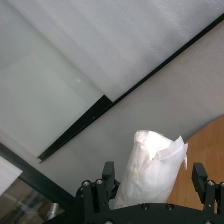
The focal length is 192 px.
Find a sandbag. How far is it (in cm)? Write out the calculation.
Pixel: (150, 169)
Edge pixels: (126, 165), (174, 182)
Size in the image = sqrt((174 - 126)^2 + (182 - 165)^2) = 51 px
Real size: about 4.2 cm
Depth = focal length * real size / size in the image = 192 * 4.2 / 51 = 15.8 cm
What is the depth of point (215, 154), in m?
0.49
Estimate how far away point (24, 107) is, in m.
1.17
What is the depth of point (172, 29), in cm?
46.7
